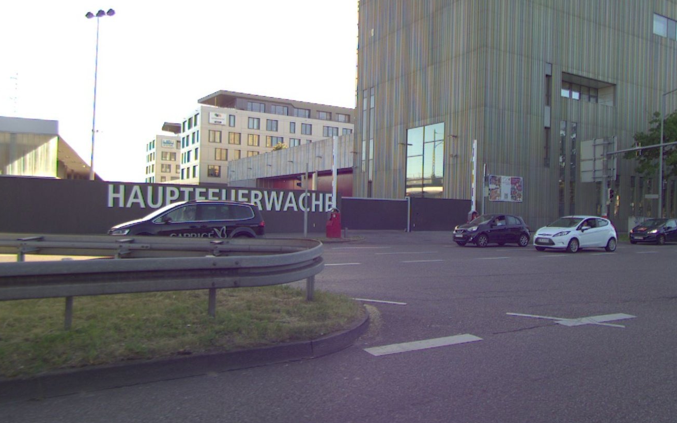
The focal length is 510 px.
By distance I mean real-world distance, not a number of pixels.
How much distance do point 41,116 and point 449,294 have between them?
70.3 feet

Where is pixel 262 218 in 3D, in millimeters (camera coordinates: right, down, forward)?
(-2436, 219, 16334)

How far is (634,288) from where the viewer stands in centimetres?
928

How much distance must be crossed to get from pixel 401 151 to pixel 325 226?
20361 millimetres

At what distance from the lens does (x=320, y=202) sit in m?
29.6

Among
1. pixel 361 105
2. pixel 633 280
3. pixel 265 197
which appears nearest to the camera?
pixel 633 280

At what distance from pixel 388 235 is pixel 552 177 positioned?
66.2ft

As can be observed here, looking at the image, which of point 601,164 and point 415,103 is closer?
point 601,164

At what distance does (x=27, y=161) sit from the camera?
73.8 feet

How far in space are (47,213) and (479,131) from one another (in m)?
27.0

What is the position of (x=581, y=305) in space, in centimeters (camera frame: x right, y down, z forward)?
(355, 132, 742)

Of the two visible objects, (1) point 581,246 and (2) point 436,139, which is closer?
(1) point 581,246

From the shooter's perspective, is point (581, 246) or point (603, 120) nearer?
point (581, 246)

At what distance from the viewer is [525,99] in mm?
38136

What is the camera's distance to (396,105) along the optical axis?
44679 mm

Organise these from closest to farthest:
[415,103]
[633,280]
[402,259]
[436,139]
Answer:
[633,280] → [402,259] → [415,103] → [436,139]

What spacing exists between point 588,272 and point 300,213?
63.4 ft

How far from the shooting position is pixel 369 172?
48407 mm

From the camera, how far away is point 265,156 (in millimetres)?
72240

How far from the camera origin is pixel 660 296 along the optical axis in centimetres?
852

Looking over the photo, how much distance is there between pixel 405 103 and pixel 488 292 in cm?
3687

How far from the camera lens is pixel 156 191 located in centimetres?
2512

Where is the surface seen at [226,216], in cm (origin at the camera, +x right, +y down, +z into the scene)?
(-347, 13, 1576)
